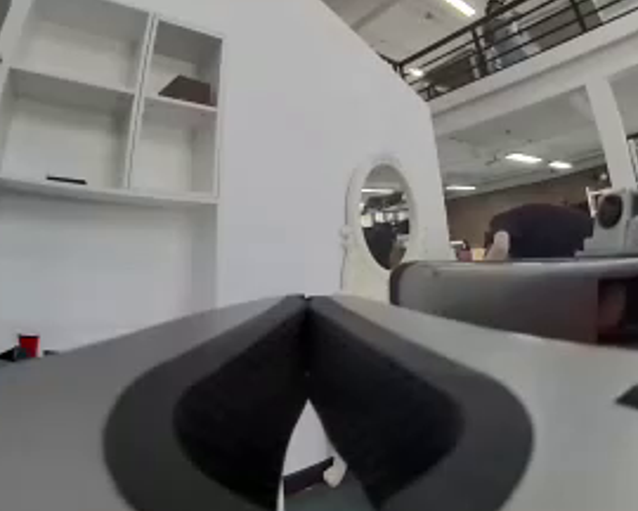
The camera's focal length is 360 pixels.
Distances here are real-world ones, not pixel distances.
Going straight from point (428, 152) to point (367, 273) covers 4 ft.
Along the camera's viewing axis, point (367, 273) is 6 ft out.
The depth of point (428, 152) minus the depth of point (43, 3) comes out to 6 ft.
The z-distance from the camera to point (367, 266) is 6 ft.
The straight-line distance between point (367, 266) and point (43, 3) is 6 ft.
